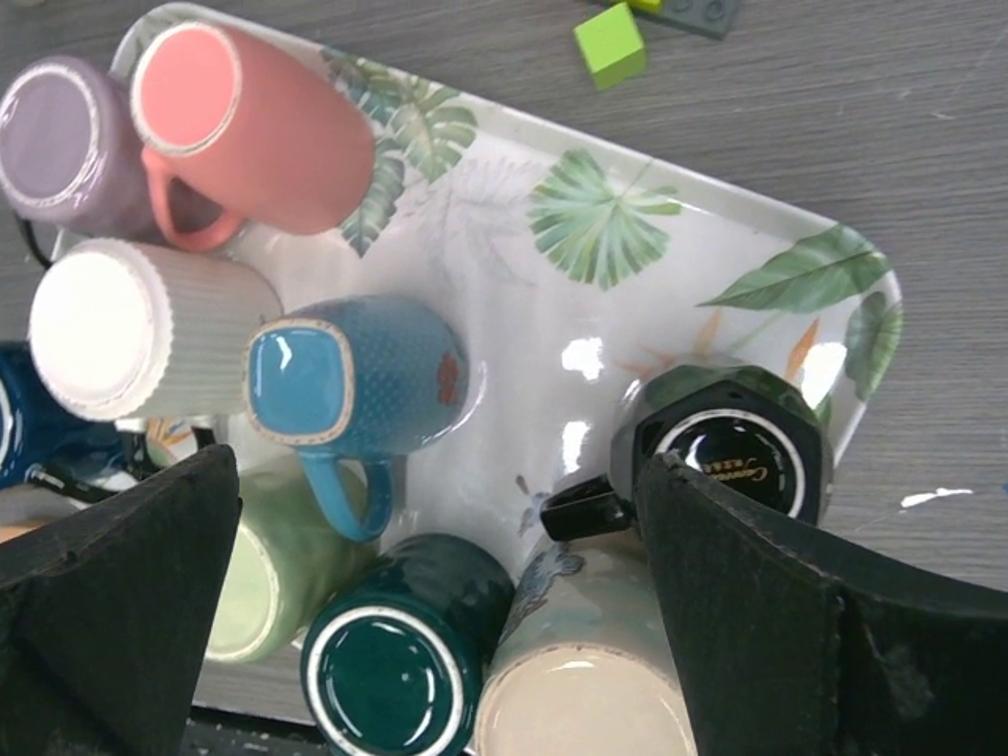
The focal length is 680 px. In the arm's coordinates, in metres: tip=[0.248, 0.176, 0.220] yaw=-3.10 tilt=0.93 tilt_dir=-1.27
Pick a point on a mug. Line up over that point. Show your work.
Mug: pixel (358, 363)
Spot straight below the gripper: (574, 426)
Offset right in the picture ≈ -0.067 m
Offset up in the picture ≈ 0.028 m
Picture right, in the arm's axes = (cos(yaw), sin(yaw)) = (cos(-3.10), sin(-3.10)) = (-0.999, -0.042)
Picture up, in the arm's axes = (-sin(yaw), cos(yaw)) = (0.042, -0.999)
Move = offset right · picture right + offset up · picture up = -0.067 · (-0.999, -0.042) + 0.028 · (0.042, -0.999) = (0.068, -0.025) m
Goal = tip + move = (0.248, 0.176) + (0.068, -0.025) = (0.316, 0.151) m
Distance to move = √(0.068² + (-0.025)²) = 0.072 m
Already lined up (within 0.02 m)? 0.072 ≥ 0.02, so no
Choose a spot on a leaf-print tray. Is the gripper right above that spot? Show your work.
Leaf-print tray: pixel (604, 266)
Spot straight below the gripper: (574, 426)
Offset right in the picture ≈ 0.016 m
Offset up in the picture ≈ 0.078 m
Picture right, in the arm's axes = (cos(yaw), sin(yaw)) = (cos(-3.10), sin(-3.10)) = (-0.999, -0.042)
Picture up, in the arm's axes = (-sin(yaw), cos(yaw)) = (0.042, -0.999)
Move = offset right · picture right + offset up · picture up = 0.016 · (-0.999, -0.042) + 0.078 · (0.042, -0.999) = (-0.013, -0.079) m
Goal = tip + move = (0.248, 0.176) + (-0.013, -0.079) = (0.235, 0.097) m
Distance to move = √((-0.013)² + (-0.079)²) = 0.080 m
Lined up (within 0.02 m)? 0.080 ≥ 0.02, so no
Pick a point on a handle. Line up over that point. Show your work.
Handle: pixel (200, 240)
Spot straight below the gripper: (574, 426)
Offset right in the picture ≈ -0.194 m
Offset up in the picture ≈ 0.100 m
Picture right, in the arm's axes = (cos(yaw), sin(yaw)) = (cos(-3.10), sin(-3.10)) = (-0.999, -0.042)
Picture up, in the arm's axes = (-sin(yaw), cos(yaw)) = (0.042, -0.999)
Move = offset right · picture right + offset up · picture up = -0.194 · (-0.999, -0.042) + 0.100 · (0.042, -0.999) = (0.198, -0.092) m
Goal = tip + move = (0.248, 0.176) + (0.198, -0.092) = (0.446, 0.084) m
Distance to move = √(0.198² + (-0.092)²) = 0.218 m
Already lined up (within 0.02 m)? 0.218 ≥ 0.02, so no
